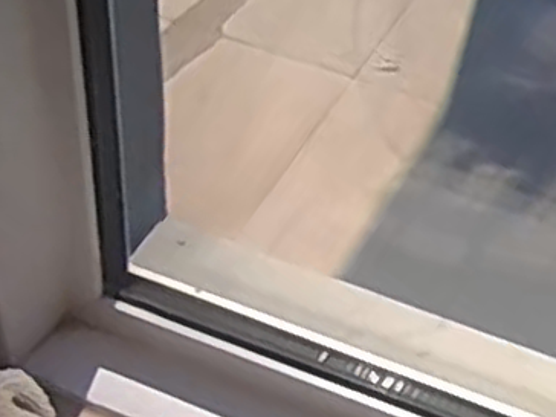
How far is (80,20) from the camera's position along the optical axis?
443 mm

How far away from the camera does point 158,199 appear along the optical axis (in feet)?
2.221

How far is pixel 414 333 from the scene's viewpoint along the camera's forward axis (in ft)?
2.024

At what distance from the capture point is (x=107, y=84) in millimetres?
480

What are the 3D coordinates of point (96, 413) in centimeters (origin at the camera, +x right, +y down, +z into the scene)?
(-9.3, 10.5, 51.6)

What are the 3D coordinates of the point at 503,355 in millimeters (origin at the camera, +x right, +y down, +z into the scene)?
(138, 90, 606)

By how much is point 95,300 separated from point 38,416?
145mm

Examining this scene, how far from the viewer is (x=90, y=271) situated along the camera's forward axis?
1.709 ft

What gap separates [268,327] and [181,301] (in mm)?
50

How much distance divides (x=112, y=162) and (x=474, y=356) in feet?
0.821

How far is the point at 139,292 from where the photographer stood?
548 mm

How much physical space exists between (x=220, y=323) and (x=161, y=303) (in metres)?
0.034

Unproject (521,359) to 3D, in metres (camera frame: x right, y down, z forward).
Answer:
(0.148, 0.092, 0.603)

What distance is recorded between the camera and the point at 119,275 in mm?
543

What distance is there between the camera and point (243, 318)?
1.802 ft

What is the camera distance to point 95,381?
20.71 inches
